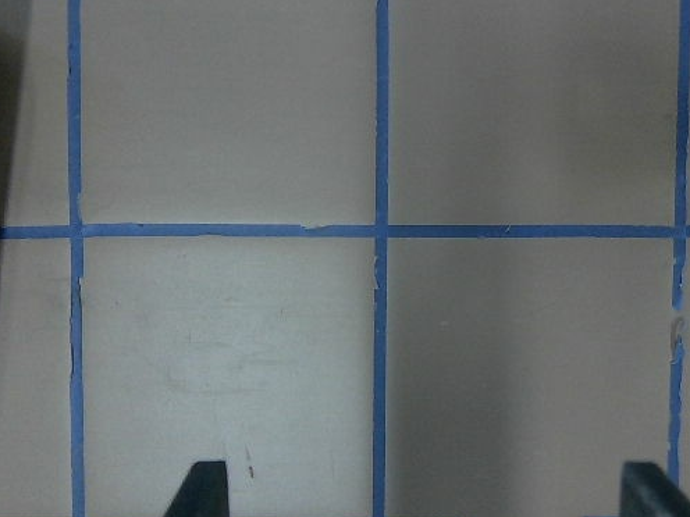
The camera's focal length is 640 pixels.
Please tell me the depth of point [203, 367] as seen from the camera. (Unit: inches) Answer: Maybe 20 inches.
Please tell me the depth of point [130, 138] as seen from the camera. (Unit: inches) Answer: Maybe 20 inches.
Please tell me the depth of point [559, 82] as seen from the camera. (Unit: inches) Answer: Maybe 20 inches.
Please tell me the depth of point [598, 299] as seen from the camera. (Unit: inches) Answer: Maybe 20 inches.
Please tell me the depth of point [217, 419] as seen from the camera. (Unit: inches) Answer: Maybe 21 inches.
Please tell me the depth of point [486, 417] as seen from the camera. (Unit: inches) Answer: Maybe 20 inches.
